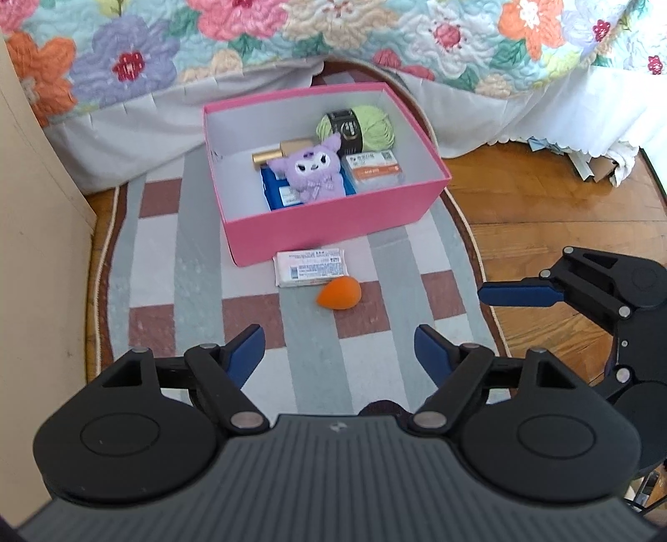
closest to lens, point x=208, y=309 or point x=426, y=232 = point x=208, y=309
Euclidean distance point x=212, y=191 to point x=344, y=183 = 20.0 cm
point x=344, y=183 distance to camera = 44.9 cm
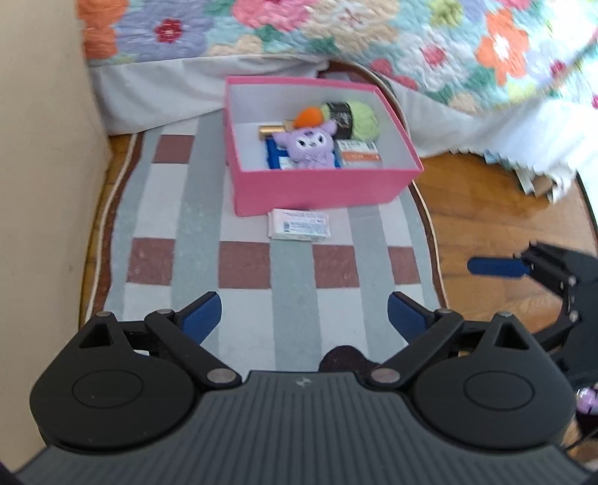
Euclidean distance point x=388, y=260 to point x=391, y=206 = 11.5 cm
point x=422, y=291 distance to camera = 43.9 cm
